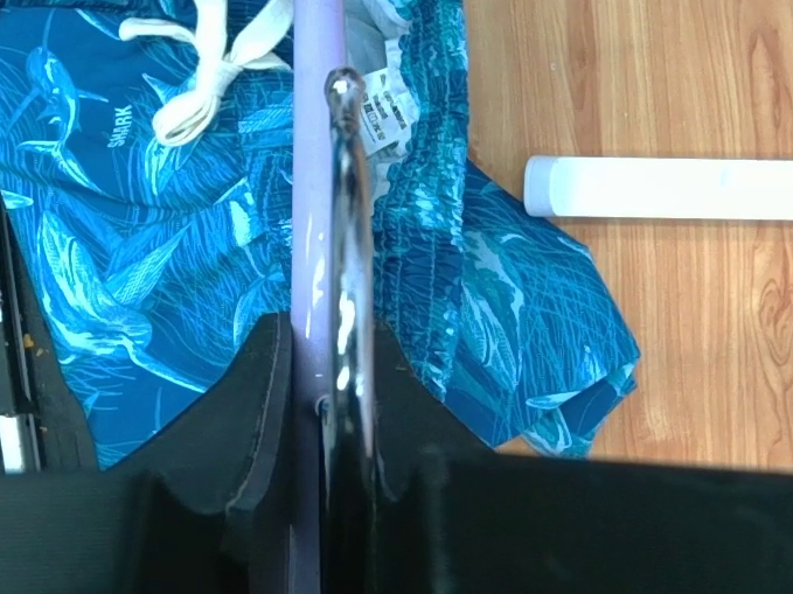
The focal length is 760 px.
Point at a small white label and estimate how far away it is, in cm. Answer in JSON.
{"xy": [391, 111], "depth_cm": 34.5}
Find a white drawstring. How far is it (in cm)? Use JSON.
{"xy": [183, 117], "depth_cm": 31.2}
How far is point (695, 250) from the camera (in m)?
0.389
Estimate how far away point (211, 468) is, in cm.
7.7
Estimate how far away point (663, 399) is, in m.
0.396
